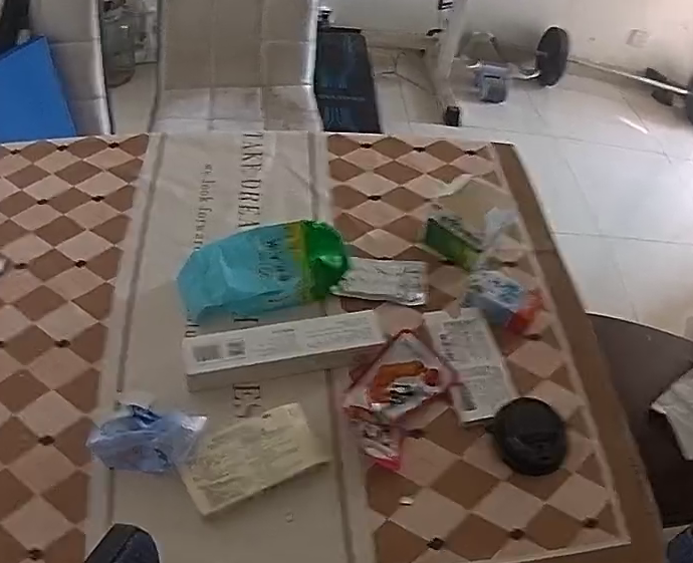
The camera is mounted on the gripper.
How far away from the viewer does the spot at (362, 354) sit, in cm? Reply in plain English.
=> Along the camera's viewing axis, the spot at (362, 354) is 64.0 cm out.
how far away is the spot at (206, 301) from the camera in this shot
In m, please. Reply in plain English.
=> The distance between the lens and the spot at (206, 301) is 0.651 m.
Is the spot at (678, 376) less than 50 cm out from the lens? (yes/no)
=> no
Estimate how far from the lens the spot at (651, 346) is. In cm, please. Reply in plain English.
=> Relative to the camera, the spot at (651, 346) sits at a depth of 112.9 cm.
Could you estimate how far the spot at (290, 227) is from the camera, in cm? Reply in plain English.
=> From the viewpoint of this photo, the spot at (290, 227) is 70.4 cm away.
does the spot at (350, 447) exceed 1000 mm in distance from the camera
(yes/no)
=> no
